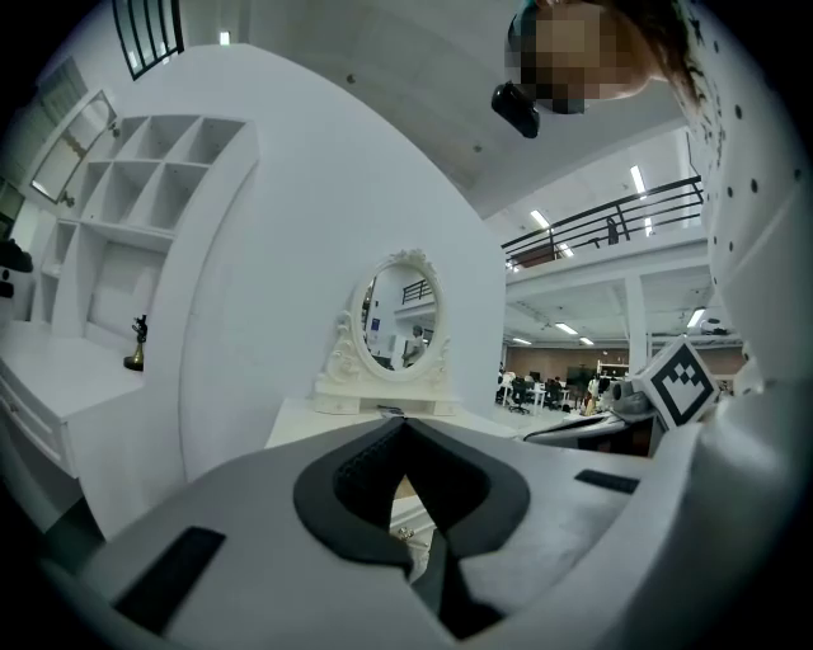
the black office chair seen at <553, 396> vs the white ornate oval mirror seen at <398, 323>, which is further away black office chair
